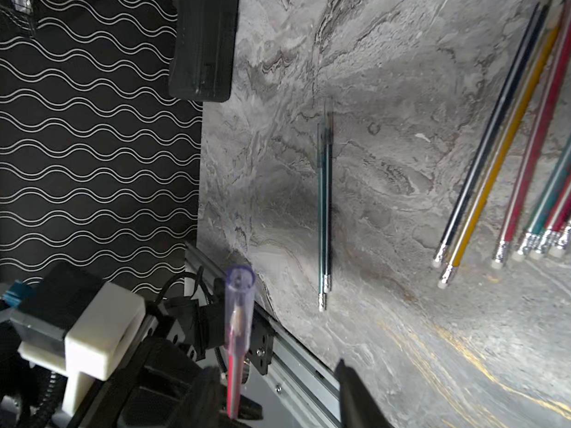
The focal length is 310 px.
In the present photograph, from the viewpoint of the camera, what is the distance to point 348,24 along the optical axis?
0.314m

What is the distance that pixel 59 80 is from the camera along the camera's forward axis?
1.861 feet

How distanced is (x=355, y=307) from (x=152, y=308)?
193mm

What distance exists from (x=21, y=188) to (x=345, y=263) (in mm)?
603

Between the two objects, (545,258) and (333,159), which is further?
(333,159)

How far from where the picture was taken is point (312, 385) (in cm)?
37.2

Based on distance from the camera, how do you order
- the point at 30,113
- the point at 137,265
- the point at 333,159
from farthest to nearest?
the point at 137,265
the point at 30,113
the point at 333,159

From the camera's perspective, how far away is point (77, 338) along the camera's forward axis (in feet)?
0.446

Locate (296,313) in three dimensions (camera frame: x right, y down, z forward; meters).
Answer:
(0.013, 0.118, 0.401)

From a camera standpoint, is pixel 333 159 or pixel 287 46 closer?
pixel 333 159

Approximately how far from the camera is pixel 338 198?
33.4 cm

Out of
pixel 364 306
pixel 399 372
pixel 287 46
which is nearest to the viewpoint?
pixel 399 372

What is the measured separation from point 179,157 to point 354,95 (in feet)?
1.671

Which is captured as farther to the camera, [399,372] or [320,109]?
[320,109]

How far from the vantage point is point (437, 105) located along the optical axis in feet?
0.796

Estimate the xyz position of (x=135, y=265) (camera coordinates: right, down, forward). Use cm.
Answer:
(-33.9, 10.7, 69.9)

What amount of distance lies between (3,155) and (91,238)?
199 mm

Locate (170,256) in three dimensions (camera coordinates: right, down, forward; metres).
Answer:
(-0.276, 0.094, 0.744)

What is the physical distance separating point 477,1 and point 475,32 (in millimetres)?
20

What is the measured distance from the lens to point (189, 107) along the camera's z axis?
70.5cm

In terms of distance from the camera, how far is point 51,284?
14.4 cm

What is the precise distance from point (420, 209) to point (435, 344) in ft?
0.330

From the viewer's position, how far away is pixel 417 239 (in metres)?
0.260
